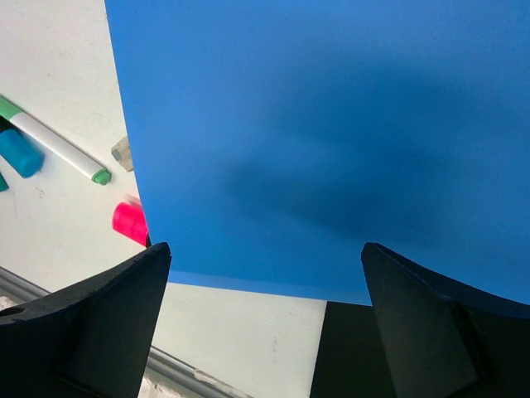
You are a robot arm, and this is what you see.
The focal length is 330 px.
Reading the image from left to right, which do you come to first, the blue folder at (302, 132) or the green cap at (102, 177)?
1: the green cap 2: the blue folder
1
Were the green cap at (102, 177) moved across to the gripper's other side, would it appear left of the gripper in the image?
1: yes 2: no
2
